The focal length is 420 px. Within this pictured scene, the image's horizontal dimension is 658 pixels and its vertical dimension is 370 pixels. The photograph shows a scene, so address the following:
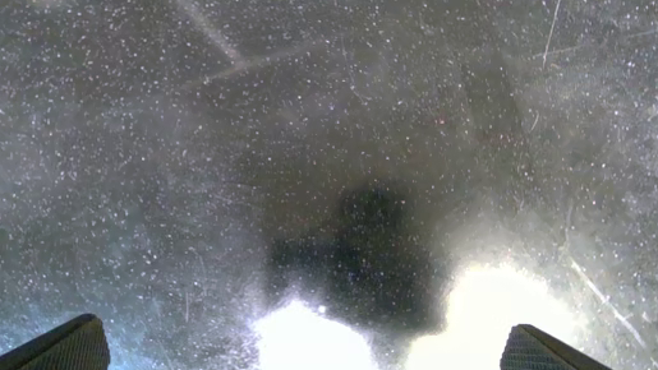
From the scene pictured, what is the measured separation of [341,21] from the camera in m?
0.19

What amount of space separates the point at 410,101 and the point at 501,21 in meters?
0.05

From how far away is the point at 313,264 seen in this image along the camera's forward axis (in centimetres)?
18.4

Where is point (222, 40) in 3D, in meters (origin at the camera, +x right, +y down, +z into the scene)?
(-0.050, -0.068, 0.197)

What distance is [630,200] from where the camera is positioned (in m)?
0.17

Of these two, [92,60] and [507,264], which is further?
[92,60]

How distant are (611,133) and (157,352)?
21.9cm

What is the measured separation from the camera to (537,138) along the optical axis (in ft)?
0.58

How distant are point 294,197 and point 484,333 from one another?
0.10 meters

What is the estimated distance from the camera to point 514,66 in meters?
0.18

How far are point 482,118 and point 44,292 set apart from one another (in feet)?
0.73

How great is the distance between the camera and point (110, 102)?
0.20m

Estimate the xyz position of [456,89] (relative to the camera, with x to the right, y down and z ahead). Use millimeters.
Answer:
(54, -40, 183)

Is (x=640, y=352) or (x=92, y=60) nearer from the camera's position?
(x=640, y=352)

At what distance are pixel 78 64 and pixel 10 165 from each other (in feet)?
0.21

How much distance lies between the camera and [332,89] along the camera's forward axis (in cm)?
18.9

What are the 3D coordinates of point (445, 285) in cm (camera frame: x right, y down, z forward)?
(4.9, 4.2, 17.8)

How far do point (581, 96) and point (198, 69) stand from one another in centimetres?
16.7

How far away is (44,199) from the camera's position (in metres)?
0.20

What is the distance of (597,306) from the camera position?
0.562ft
